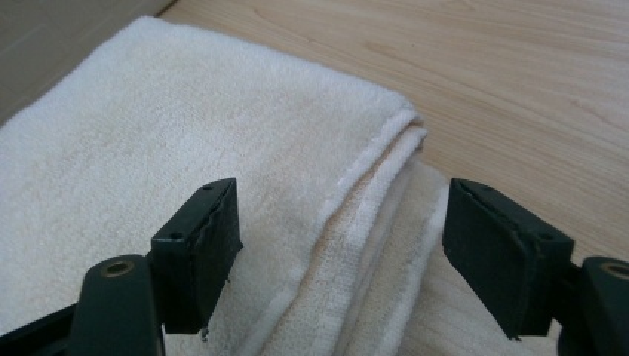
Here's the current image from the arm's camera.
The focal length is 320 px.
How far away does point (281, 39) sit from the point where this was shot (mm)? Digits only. 213
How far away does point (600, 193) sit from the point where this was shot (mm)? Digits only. 138
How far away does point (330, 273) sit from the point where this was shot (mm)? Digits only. 97
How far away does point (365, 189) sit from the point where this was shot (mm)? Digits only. 99
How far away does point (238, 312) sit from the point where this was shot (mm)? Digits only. 93
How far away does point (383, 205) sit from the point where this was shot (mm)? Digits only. 107
